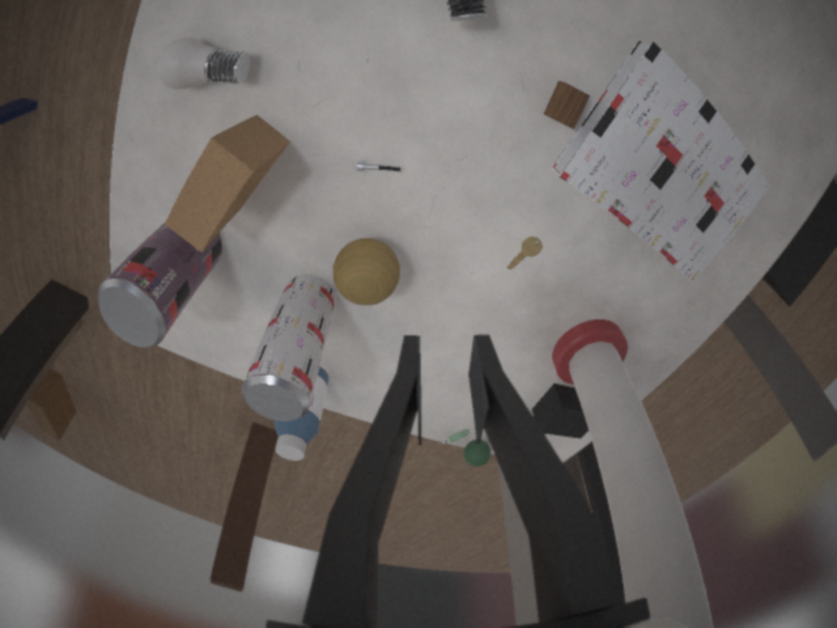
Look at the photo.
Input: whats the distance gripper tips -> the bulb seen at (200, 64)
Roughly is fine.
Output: about 26 cm
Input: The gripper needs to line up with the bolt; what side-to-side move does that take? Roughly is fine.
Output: 4 cm to the left
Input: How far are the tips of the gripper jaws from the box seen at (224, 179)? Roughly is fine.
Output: about 18 cm
